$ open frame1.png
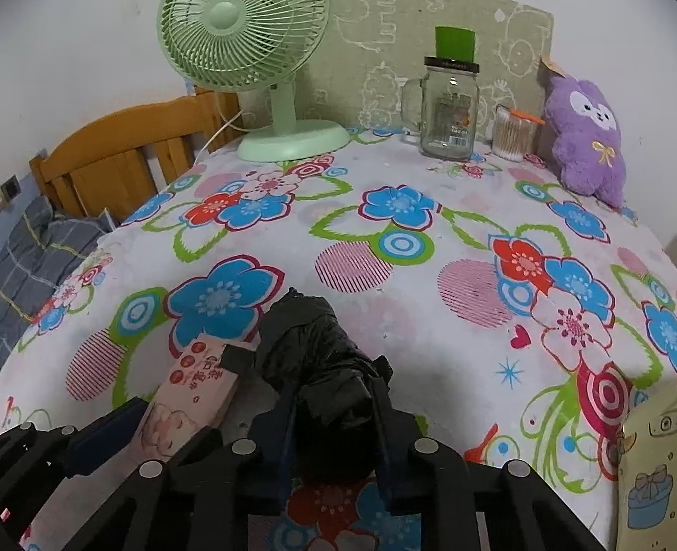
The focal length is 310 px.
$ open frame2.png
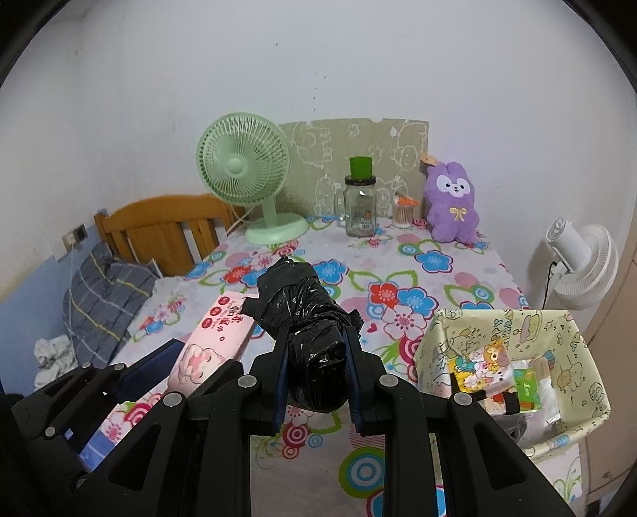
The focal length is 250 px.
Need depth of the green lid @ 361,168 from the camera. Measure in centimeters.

50.3

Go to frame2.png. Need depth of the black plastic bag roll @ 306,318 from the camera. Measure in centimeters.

12.2

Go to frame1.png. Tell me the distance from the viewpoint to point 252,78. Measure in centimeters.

30.4

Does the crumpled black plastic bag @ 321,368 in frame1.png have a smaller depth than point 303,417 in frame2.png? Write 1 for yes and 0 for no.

1

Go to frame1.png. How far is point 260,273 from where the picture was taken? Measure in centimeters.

21.5

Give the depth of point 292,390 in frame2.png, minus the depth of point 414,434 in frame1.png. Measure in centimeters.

2.4

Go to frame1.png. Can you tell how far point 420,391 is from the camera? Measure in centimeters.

14.0

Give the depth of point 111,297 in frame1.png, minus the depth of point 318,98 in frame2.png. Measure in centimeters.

-32.4

